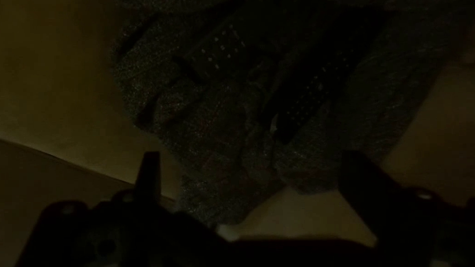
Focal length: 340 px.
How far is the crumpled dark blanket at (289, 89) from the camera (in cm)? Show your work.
Actual span ≈ 32.2 cm
Edge pixels: (121, 89), (429, 89)
Span in the image = 429 − 121 = 308 px
Distance = focal length × actual span ÷ span in the image = 340 × 32.2 ÷ 308 = 35.5 cm
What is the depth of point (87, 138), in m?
0.49
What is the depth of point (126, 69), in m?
0.35
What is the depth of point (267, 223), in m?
0.51
